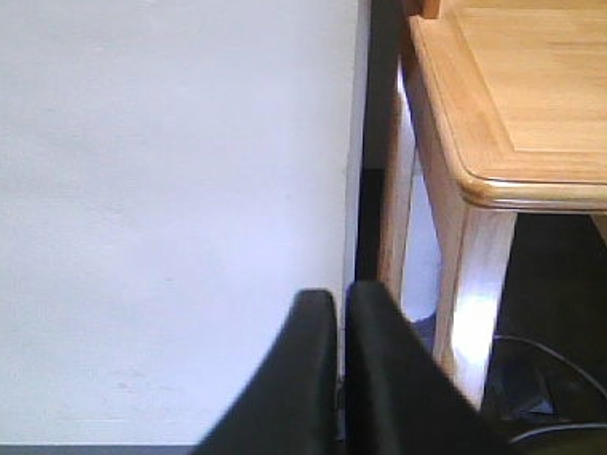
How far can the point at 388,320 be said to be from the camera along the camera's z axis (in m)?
0.105

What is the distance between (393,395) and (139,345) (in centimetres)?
96.3

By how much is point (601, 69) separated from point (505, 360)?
0.849 meters

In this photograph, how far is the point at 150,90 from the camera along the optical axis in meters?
0.801

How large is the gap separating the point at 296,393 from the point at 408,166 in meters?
0.865

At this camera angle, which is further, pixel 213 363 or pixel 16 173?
pixel 213 363

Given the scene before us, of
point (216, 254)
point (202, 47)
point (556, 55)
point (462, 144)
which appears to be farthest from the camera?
point (216, 254)

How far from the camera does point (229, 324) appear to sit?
0.997m

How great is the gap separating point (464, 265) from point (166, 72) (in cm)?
37.5

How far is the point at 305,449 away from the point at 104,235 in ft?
2.838

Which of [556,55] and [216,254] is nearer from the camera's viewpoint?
[556,55]

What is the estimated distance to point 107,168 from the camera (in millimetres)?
859

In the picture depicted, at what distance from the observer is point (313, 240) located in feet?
3.009

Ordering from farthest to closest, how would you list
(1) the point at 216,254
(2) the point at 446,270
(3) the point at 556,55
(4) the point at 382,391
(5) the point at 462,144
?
(1) the point at 216,254
(3) the point at 556,55
(2) the point at 446,270
(5) the point at 462,144
(4) the point at 382,391

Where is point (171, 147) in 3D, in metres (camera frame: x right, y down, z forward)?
(-0.141, -0.085, 0.843)

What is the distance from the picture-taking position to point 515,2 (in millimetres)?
801

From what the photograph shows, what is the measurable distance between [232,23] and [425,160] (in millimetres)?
239

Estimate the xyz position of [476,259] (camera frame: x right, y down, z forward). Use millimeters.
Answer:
(128, 24, 583)

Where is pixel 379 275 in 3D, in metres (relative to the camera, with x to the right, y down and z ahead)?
(0.105, 0.067, 1.101)

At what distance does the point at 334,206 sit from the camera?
2.913 ft

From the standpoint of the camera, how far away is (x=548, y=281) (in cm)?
160.9

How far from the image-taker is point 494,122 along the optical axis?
23.14 inches

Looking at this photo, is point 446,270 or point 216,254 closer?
point 446,270
